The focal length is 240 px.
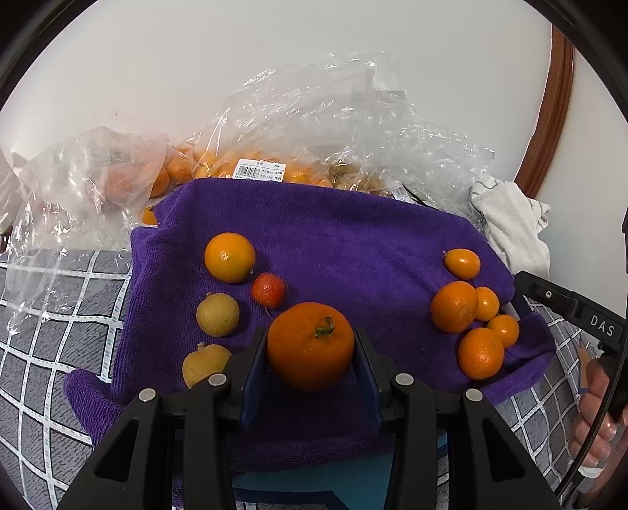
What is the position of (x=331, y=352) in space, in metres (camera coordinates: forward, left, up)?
(0.094, -0.009, -0.033)

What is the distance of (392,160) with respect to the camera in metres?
0.294

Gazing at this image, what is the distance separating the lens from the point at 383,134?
0.291 meters

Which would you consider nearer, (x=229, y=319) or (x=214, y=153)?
(x=229, y=319)

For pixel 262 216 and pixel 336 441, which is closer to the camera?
pixel 336 441

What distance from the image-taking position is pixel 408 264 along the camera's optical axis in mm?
217

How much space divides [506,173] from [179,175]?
689 mm

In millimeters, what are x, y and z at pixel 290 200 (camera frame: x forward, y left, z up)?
(211, 18, 65)

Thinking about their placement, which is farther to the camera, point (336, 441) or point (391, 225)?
point (391, 225)

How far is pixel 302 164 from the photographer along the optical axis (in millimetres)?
264

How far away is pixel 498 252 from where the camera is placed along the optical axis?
0.275m

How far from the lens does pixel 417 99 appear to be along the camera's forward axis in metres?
0.295

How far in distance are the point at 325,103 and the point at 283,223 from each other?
0.195m

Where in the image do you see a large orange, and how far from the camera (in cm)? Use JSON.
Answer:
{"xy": [310, 345], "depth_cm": 9.4}

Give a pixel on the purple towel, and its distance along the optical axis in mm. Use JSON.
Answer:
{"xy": [353, 243], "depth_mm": 222}

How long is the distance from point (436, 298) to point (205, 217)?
191 millimetres

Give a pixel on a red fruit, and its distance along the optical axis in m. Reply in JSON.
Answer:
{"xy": [269, 289], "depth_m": 0.140}

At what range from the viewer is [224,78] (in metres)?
0.232

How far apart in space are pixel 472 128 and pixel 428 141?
0.568 ft

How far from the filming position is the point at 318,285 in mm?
176
